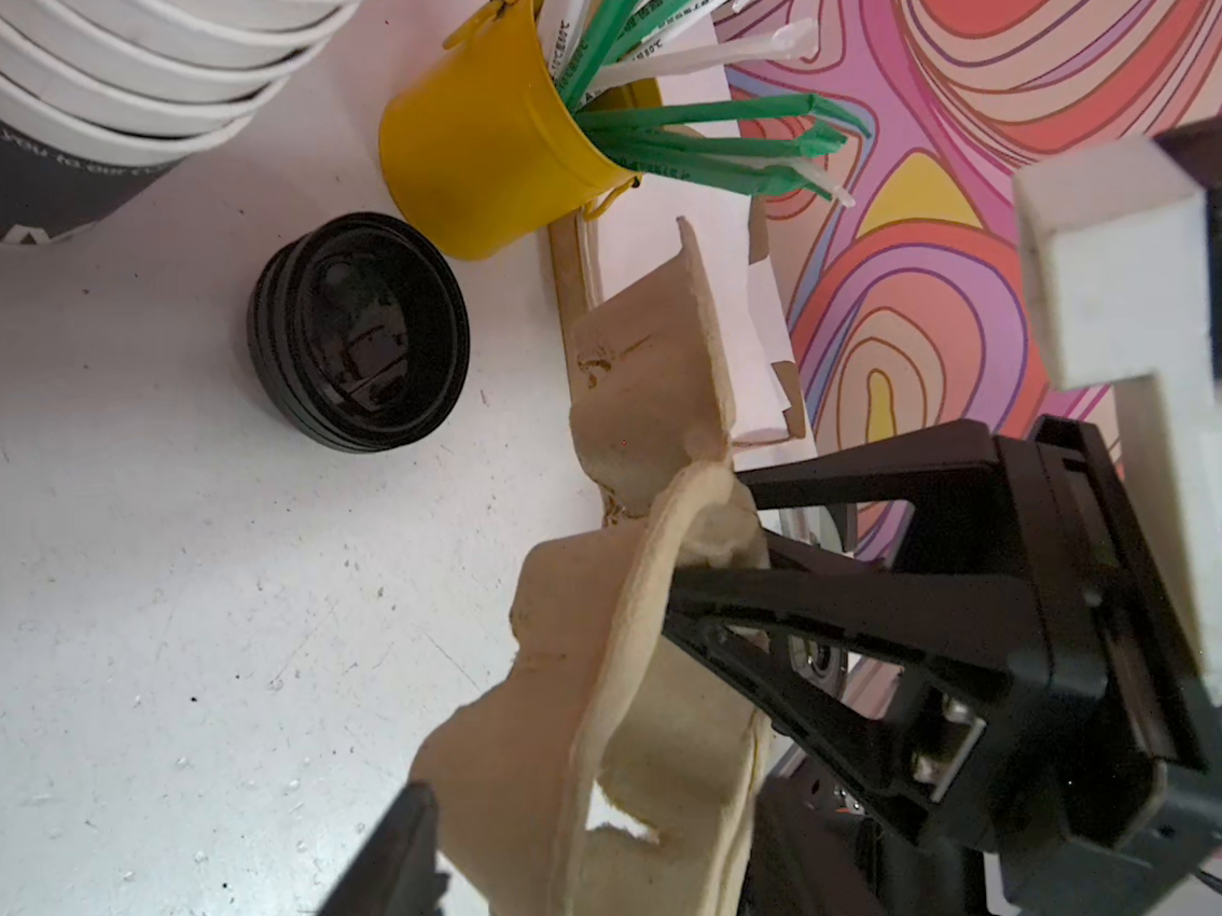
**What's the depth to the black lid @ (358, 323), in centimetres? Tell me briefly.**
The black lid @ (358, 323) has a depth from the camera of 30.6 cm.

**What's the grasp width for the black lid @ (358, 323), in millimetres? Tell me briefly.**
The width across the black lid @ (358, 323) works out to 93 mm.

